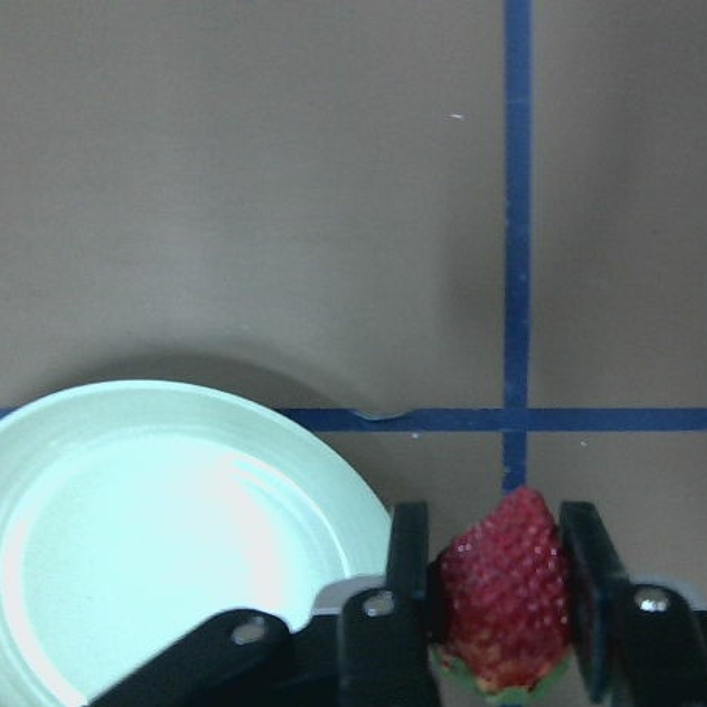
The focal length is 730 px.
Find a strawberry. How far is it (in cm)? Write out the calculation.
Pixel: (502, 571)
Opposite edges: (498, 503), (506, 703)
Span in the image = √((506 − 498)² + (703 − 503)²) = 200 px
Actual span ≈ 3.8 cm
Distance = focal length × actual span ÷ span in the image = 730 × 3.8 ÷ 200 = 13.9 cm
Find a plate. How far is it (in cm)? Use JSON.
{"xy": [123, 511], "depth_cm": 28.9}
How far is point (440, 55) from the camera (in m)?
0.258
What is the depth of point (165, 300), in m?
0.275
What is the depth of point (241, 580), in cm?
29.7
